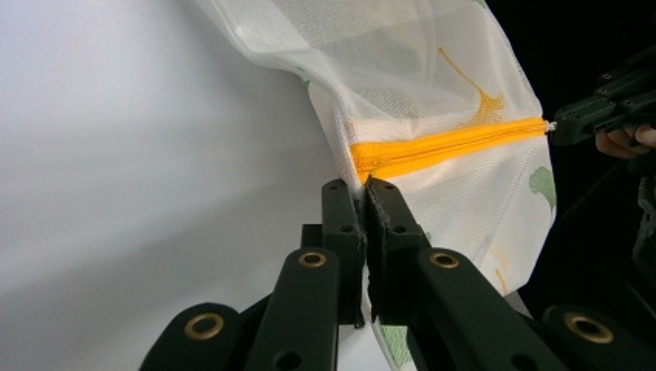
Relative to the camera, the orange zipper seen at 451,142 sits at a depth of 0.172 m.
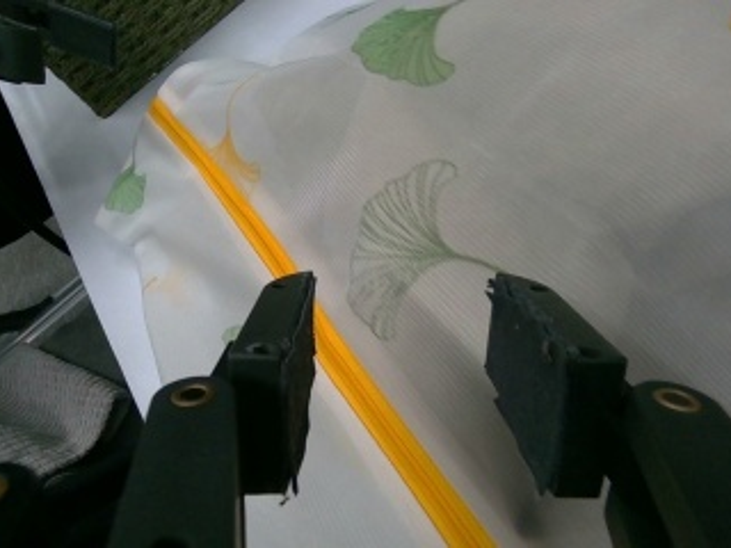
Relative to the camera, the spot at pixel 569,368 sits at a depth of 0.065 m.
